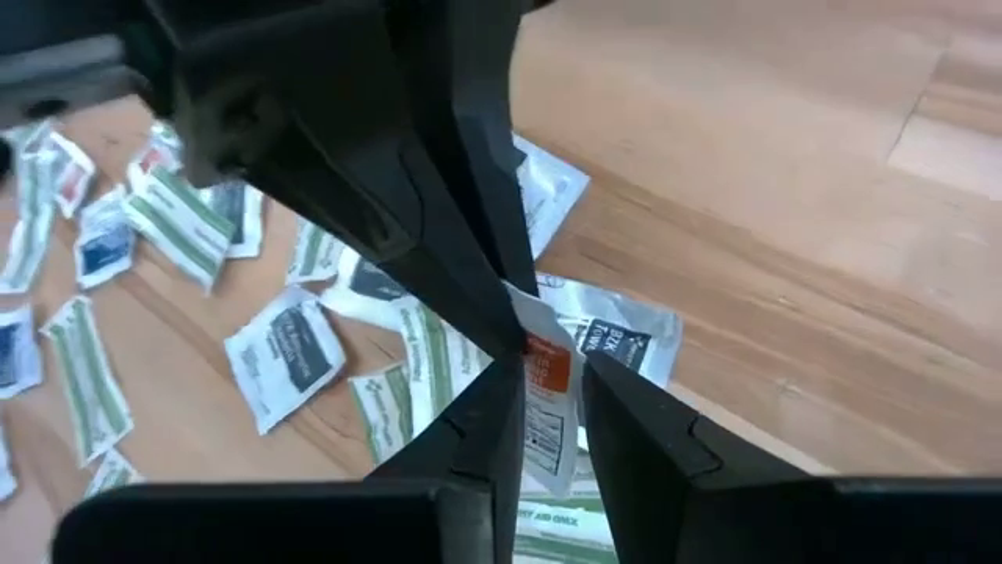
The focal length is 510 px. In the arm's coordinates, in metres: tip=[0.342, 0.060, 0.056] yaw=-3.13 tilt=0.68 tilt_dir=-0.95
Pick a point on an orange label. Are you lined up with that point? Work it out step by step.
Orange label: pixel (548, 359)
Spot straight below the gripper: (625, 370)
Gap right in the image ≈ -0.002 m
Gap up in the image ≈ 0.002 m
Image right, in the arm's axes = (cos(yaw), sin(yaw)) = (cos(-3.13), sin(-3.13)) = (-1.000, -0.012)
Image up, in the arm's axes = (-sin(yaw), cos(yaw)) = (0.012, -1.000)
Move = gap right · image right + gap up · image up = -0.002 · (-1.000, -0.012) + 0.002 · (0.012, -1.000) = (0.002, -0.002) m
New position = tip + move = (0.342, 0.060) + (0.002, -0.002) = (0.344, 0.058) m
Distance to move = √(0.002² + (-0.002)²) = 0.003 m
Lined up (within 0.02 m)? 0.003 < 0.02, so yes
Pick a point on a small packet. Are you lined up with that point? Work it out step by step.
Small packet: pixel (284, 351)
Spot straight below the gripper: (625, 370)
Gap right in the image ≈ -0.142 m
Gap up in the image ≈ 0.009 m
Image right, in the arm's axes = (cos(yaw), sin(yaw)) = (cos(-3.13), sin(-3.13)) = (-1.000, -0.012)
Image up, in the arm's axes = (-sin(yaw), cos(yaw)) = (0.012, -1.000)
Move = gap right · image right + gap up · image up = -0.142 · (-1.000, -0.012) + 0.009 · (0.012, -1.000) = (0.142, -0.007) m
New position = tip + move = (0.342, 0.060) + (0.142, -0.007) = (0.484, 0.053) m
Distance to move = √(0.142² + (-0.007)²) = 0.142 m
Lined up (within 0.02 m)? 0.142 ≥ 0.02, so no
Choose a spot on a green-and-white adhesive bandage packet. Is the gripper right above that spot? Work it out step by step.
Green-and-white adhesive bandage packet: pixel (99, 409)
Spot straight below the gripper: (625, 370)
Gap right in the image ≈ -0.262 m
Gap up in the image ≈ -0.019 m
Image right, in the arm's axes = (cos(yaw), sin(yaw)) = (cos(-3.13), sin(-3.13)) = (-1.000, -0.012)
Image up, in the arm's axes = (-sin(yaw), cos(yaw)) = (0.012, -1.000)
Move = gap right · image right + gap up · image up = -0.262 · (-1.000, -0.012) + (-0.019) · (0.012, -1.000) = (0.262, 0.022) m
New position = tip + move = (0.342, 0.060) + (0.262, 0.022) = (0.604, 0.082) m
Distance to move = √(0.262² + 0.022²) = 0.263 m
Lined up (within 0.02 m)? 0.263 ≥ 0.02, so no
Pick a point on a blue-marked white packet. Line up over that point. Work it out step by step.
Blue-marked white packet: pixel (105, 240)
Spot straight below the gripper: (625, 370)
Gap right in the image ≈ -0.276 m
Gap up in the image ≈ 0.070 m
Image right, in the arm's axes = (cos(yaw), sin(yaw)) = (cos(-3.13), sin(-3.13)) = (-1.000, -0.012)
Image up, in the arm's axes = (-sin(yaw), cos(yaw)) = (0.012, -1.000)
Move = gap right · image right + gap up · image up = -0.276 · (-1.000, -0.012) + 0.070 · (0.012, -1.000) = (0.277, -0.067) m
New position = tip + move = (0.342, 0.060) + (0.277, -0.067) = (0.619, -0.007) m
Distance to move = √(0.277² + (-0.067)²) = 0.285 m
Lined up before the move (within 0.02 m)? 0.285 ≥ 0.02, so no
